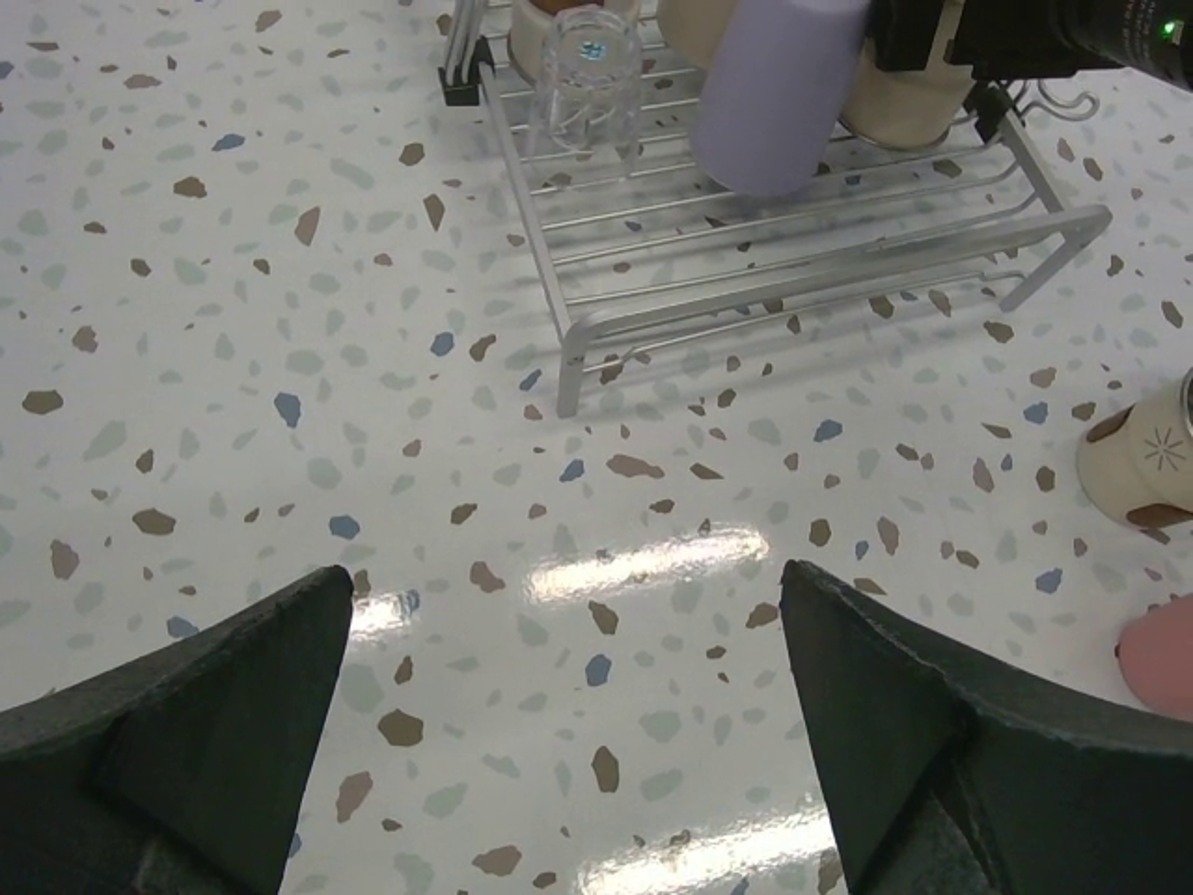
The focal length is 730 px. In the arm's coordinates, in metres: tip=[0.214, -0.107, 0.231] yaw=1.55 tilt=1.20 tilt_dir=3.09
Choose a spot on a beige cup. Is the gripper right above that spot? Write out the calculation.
Beige cup: pixel (1138, 455)
Going straight down, the gripper lands at: (547, 663)
Error right in the picture ≈ 0.306 m
Error up in the picture ≈ 0.101 m
Picture right, in the arm's axes = (cos(yaw), sin(yaw)) = (cos(1.55), sin(1.55)) = (0.021, 1.000)
Picture up, in the arm's axes = (-sin(yaw), cos(yaw)) = (-1.000, 0.021)
Move = error right × picture right + error up × picture up = 0.306 × (0.021, 1.000) + 0.101 × (-1.000, 0.021) = (-0.095, 0.308) m
Goal = tip + move = (0.214, -0.107) + (-0.095, 0.308) = (0.119, 0.201) m
Distance to move = √((-0.095)² + 0.308²) = 0.322 m
Lined up (within 0.02 m)? 0.322 ≥ 0.02, so no
